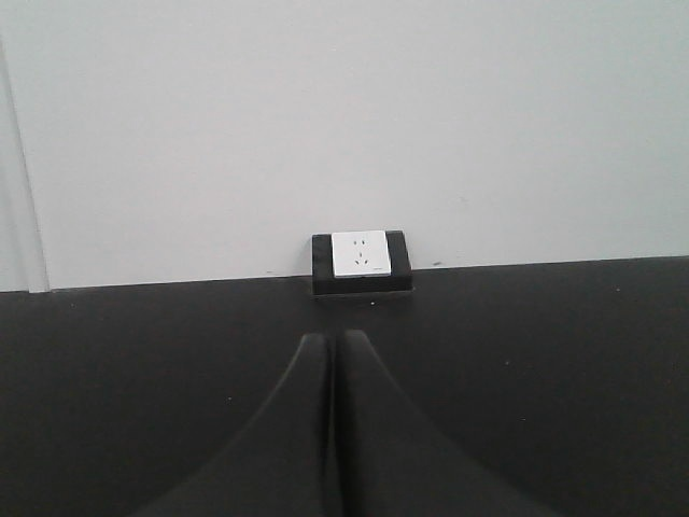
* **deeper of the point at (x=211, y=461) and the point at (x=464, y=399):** The point at (x=464, y=399)
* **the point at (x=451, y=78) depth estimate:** 77.5 cm
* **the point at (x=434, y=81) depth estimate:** 77.5 cm
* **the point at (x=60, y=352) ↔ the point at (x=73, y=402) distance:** 12.1 cm
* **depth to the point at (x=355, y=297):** 75.5 cm
